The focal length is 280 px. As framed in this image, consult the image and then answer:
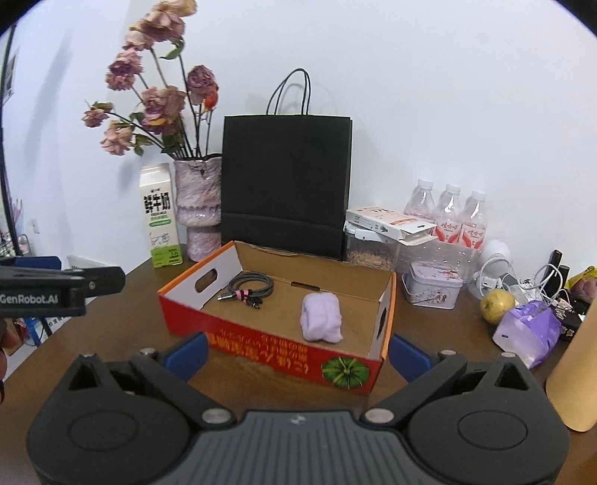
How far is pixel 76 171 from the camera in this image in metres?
0.751

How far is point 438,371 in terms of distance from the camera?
0.073m

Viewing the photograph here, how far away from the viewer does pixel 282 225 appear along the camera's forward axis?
20.81 inches

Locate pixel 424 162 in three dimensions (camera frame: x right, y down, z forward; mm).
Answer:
(260, -221, 505)

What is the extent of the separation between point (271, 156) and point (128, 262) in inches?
27.50

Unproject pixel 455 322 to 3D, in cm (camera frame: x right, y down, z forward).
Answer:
(29.1, 10.0, 45.3)

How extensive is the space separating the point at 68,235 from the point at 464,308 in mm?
1449

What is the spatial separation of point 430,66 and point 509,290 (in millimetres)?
503

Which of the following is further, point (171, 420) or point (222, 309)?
point (222, 309)

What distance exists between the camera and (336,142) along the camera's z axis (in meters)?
0.429

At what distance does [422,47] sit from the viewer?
38.9cm

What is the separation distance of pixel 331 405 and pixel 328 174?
0.362m

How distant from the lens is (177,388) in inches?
2.53

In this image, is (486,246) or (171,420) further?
(486,246)

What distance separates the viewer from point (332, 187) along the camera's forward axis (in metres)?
0.466

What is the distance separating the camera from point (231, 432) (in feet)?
0.162

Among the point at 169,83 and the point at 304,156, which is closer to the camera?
the point at 304,156
